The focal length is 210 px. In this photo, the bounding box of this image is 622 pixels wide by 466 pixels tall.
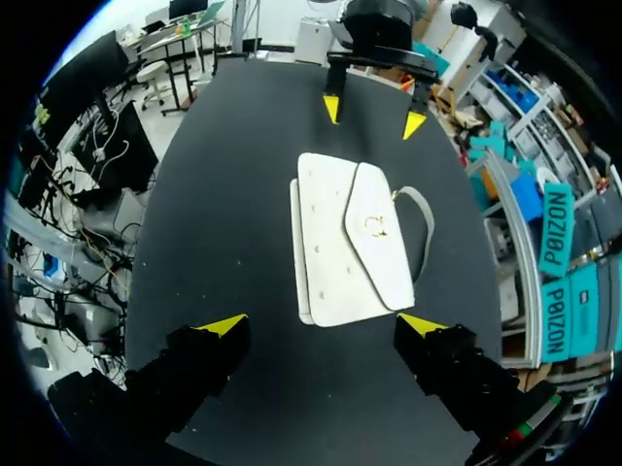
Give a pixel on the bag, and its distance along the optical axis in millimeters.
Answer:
(340,244), 210 millimeters

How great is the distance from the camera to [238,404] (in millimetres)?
170

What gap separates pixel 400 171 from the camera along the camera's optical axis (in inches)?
14.22

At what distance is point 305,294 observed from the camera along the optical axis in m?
0.240

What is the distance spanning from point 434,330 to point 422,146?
48.1 cm

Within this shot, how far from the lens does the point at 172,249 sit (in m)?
0.215

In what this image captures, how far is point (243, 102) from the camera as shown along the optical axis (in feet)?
1.110

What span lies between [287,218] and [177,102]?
1846 millimetres

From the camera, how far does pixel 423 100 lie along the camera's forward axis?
17.2 centimetres

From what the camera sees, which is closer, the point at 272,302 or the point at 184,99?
the point at 272,302

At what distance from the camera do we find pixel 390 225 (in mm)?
242

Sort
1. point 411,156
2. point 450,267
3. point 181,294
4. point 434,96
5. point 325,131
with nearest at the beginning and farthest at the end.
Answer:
1. point 181,294
2. point 450,267
3. point 325,131
4. point 411,156
5. point 434,96

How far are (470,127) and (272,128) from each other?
2570 millimetres

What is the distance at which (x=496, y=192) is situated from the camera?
128.2 centimetres

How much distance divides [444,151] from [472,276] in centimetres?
33.9

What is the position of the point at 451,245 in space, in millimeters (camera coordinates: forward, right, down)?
(333, 244, 8)

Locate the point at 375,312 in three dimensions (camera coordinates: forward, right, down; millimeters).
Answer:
(199, 56, 74)

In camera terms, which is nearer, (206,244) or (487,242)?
(206,244)
